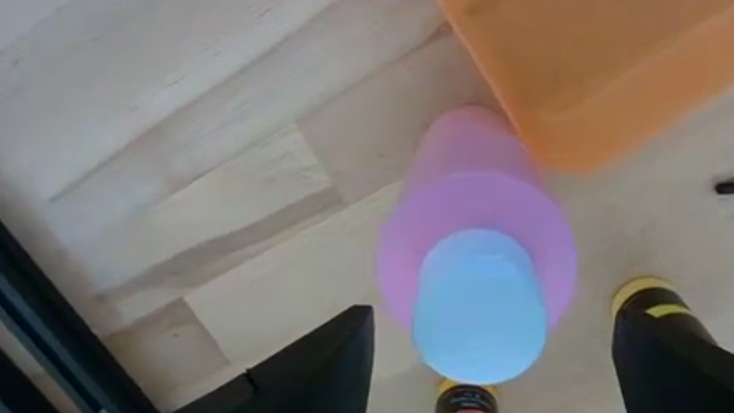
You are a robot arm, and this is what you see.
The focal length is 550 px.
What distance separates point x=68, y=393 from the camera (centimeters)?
about 31 cm
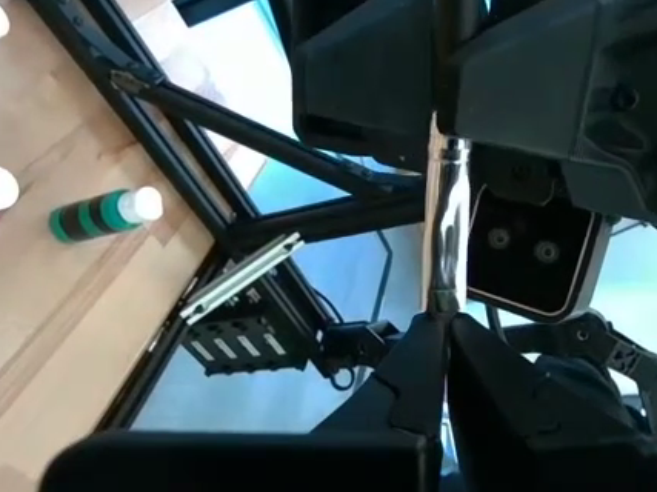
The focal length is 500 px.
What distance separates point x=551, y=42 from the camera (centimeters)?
about 8 cm
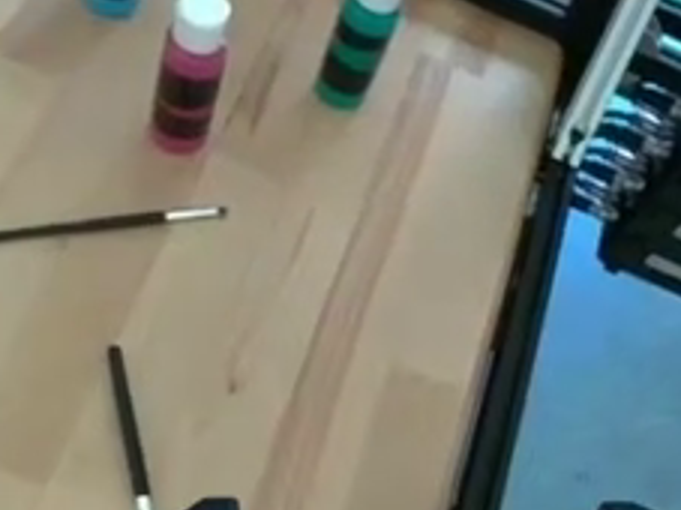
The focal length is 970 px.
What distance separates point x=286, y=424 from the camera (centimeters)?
about 50 cm
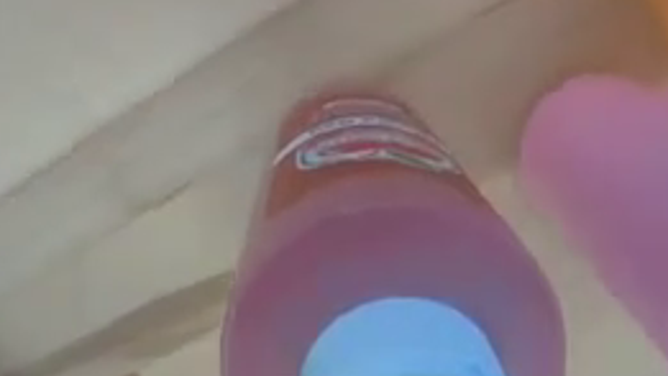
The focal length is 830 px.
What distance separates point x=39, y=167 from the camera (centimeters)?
about 27 cm
